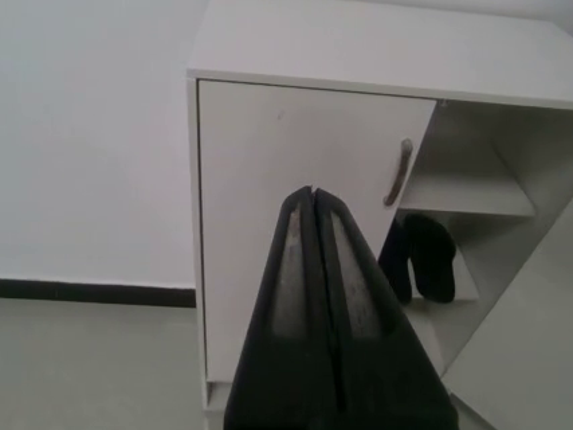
Between the spot at pixel (x=415, y=258) and the spot at pixel (x=548, y=43), the nearer to the camera turns out to be the spot at pixel (x=548, y=43).
Looking at the spot at pixel (x=228, y=85) and the spot at pixel (x=501, y=241), the one further back is the spot at pixel (x=501, y=241).
Checking the spot at pixel (x=4, y=323) against the spot at pixel (x=519, y=61), the one with less depth is the spot at pixel (x=519, y=61).
Seen from the camera, the spot at pixel (x=90, y=245) lies at a depth of 912 millimetres.
A string stretched from the spot at pixel (x=415, y=258) to the spot at pixel (x=519, y=61) would measure 403 millimetres.
The distance from the spot at pixel (x=228, y=85) to the spot at pixel (x=501, y=241) is 530 millimetres.
